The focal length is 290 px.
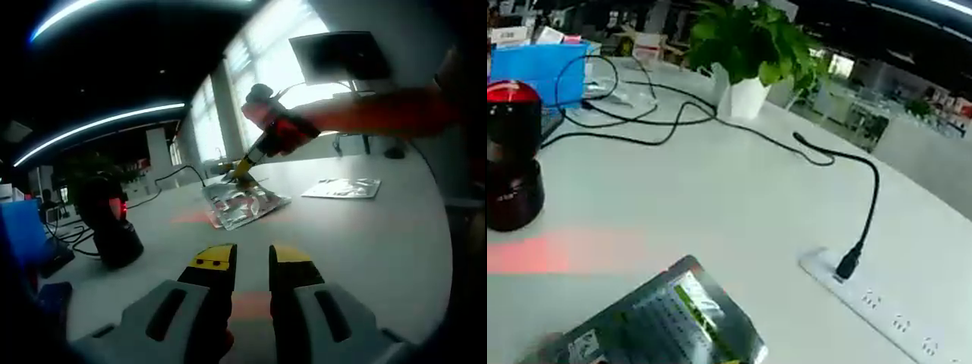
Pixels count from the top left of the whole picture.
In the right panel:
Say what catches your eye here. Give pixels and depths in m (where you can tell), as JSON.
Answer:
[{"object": "flat sheet pack", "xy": [628, 346], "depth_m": 0.118}, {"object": "black scanner", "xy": [501, 154]}, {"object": "white power strip", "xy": [913, 341], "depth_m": 0.213}, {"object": "white table", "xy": [718, 201], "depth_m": 0.367}, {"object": "potted plant", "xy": [749, 56], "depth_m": 0.619}]

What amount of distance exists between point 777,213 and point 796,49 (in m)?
0.43

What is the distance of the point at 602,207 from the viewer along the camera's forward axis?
30.3cm

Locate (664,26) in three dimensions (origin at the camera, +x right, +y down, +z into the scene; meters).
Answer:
(-1.447, -3.352, 5.579)

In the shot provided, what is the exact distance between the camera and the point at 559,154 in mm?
388

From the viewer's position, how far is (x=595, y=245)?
0.25 meters

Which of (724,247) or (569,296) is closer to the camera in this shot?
(569,296)

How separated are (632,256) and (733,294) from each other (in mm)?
97

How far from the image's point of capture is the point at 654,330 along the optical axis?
123 mm

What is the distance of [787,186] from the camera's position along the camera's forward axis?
45.3cm

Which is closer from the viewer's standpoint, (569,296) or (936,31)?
(569,296)

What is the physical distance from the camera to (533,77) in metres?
0.47

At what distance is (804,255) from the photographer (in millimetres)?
304

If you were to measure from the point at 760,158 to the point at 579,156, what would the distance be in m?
0.31

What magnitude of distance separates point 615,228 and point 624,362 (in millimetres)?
180

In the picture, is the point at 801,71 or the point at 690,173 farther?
the point at 801,71

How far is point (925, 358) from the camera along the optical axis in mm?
192

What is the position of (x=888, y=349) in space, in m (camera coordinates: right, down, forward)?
(0.141, 0.146, 0.202)
